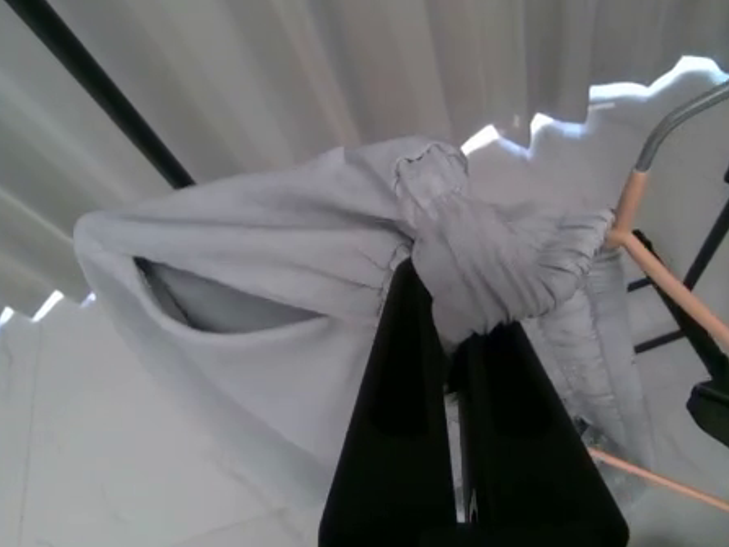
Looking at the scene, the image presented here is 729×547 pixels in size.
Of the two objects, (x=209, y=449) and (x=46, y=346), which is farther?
(x=46, y=346)

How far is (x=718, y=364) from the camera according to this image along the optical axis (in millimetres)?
1043

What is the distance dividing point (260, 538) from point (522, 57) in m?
1.262

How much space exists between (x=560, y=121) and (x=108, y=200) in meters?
1.230

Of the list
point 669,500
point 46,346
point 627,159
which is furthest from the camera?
point 46,346

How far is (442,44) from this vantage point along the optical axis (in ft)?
4.013

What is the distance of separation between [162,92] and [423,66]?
0.595 m

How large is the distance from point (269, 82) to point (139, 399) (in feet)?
2.913

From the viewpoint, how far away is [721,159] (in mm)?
1300

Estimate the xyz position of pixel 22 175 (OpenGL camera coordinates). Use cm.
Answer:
(-79.8, 22.9, -127.7)

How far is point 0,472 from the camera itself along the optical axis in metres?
1.448

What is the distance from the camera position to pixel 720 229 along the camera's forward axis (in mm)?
870

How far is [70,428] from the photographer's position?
145.0 centimetres

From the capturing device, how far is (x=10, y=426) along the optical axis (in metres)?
1.504

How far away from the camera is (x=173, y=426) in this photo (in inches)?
53.79

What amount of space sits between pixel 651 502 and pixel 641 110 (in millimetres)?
1033

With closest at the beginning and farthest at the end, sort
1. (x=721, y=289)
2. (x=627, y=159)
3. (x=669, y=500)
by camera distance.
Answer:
(x=669, y=500)
(x=721, y=289)
(x=627, y=159)

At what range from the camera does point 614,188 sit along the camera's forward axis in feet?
4.388

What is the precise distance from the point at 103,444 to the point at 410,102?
1194 mm

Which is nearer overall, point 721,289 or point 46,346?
point 721,289

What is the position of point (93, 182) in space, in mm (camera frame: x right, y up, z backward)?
(-673, 229, -1358)

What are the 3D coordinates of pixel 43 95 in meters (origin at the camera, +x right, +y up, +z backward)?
(-0.656, 0.365, -1.118)
